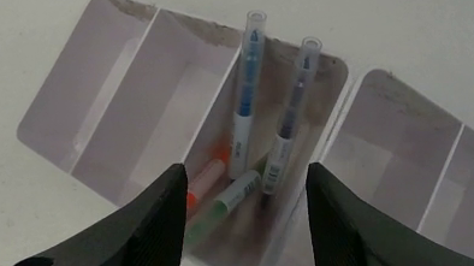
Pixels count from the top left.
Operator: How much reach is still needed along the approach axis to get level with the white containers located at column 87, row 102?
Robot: 12 centimetres.
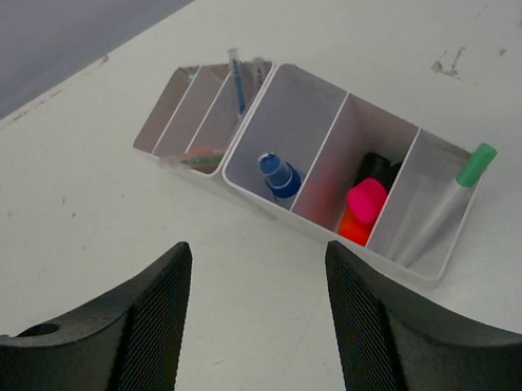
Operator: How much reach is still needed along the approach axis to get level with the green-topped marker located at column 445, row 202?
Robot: 10 centimetres.
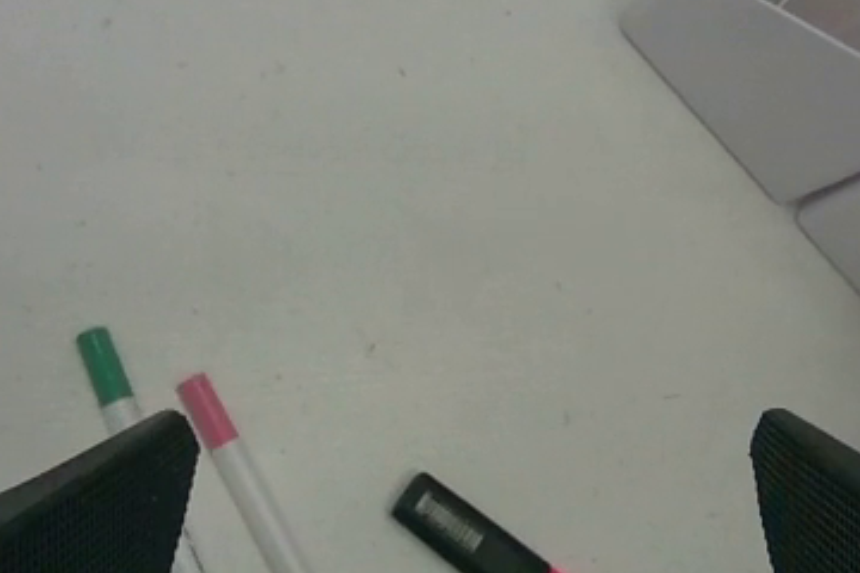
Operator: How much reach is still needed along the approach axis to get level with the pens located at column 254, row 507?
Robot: 12 centimetres.
